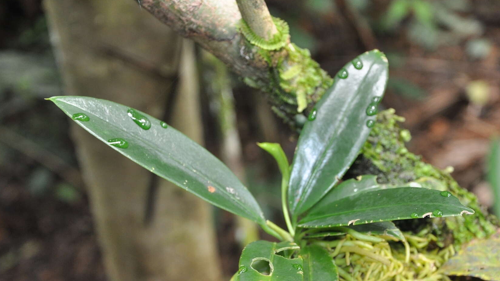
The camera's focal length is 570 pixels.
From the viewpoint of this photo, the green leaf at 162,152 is 241 mm away.
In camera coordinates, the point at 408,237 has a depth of 261 mm.
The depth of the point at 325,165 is 260 mm.
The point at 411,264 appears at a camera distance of 262 mm.
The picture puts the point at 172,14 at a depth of 229 mm.
